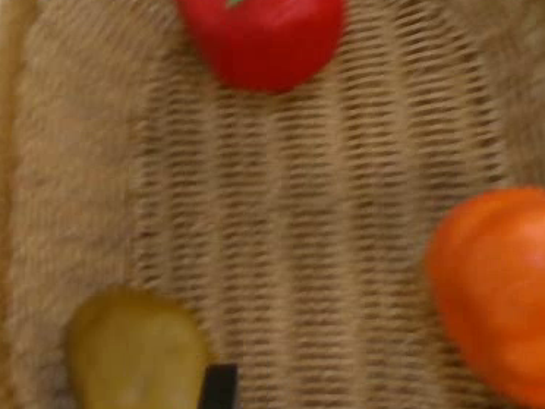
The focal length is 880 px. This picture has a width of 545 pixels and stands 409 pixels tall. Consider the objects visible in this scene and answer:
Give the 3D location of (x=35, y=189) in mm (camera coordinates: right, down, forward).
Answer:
(-102, -6, 382)

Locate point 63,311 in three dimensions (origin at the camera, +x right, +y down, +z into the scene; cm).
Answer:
(-8.9, 4.6, 37.8)

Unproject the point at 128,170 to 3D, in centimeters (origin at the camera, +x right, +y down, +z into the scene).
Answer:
(-6.8, -1.6, 41.9)

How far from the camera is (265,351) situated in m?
0.378

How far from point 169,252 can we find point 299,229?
0.198 ft

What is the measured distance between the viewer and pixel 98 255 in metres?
0.398

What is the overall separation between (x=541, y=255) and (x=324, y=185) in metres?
0.130

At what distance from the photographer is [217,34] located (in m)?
0.380

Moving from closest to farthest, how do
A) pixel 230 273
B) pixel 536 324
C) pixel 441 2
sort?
1. pixel 536 324
2. pixel 230 273
3. pixel 441 2

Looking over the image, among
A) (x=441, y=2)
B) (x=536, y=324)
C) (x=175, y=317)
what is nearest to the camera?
(x=536, y=324)

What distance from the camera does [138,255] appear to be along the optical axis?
1.320 feet

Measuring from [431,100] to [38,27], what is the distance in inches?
7.09

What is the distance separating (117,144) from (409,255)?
0.483 feet

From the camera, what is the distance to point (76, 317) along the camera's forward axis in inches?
13.80

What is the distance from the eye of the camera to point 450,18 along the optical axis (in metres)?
0.431

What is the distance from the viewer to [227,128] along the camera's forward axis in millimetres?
423

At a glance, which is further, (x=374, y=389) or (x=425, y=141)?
(x=425, y=141)

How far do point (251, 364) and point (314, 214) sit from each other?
2.90 inches

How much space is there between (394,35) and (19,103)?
0.586ft

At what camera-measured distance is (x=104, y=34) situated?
424 mm

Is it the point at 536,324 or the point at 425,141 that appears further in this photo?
the point at 425,141

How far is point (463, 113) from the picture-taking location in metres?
0.410

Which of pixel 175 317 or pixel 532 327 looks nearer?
pixel 532 327
